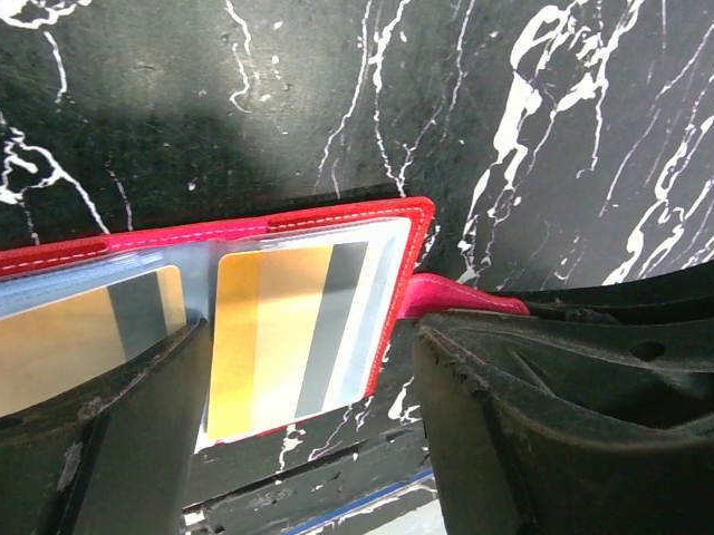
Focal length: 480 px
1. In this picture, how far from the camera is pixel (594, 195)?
I'd estimate 0.234 meters.
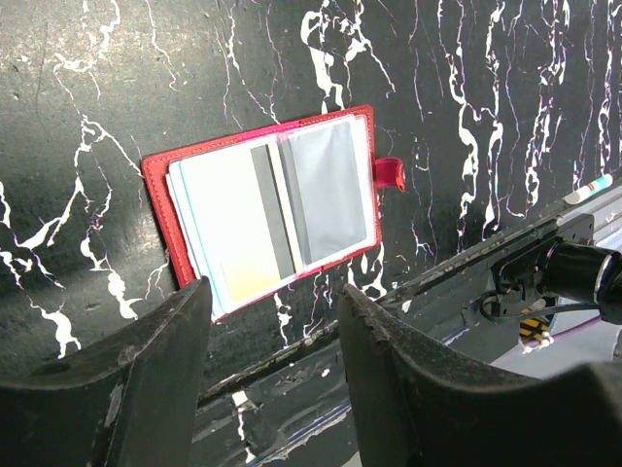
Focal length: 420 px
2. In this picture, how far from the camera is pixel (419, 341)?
I'd estimate 0.093 meters.
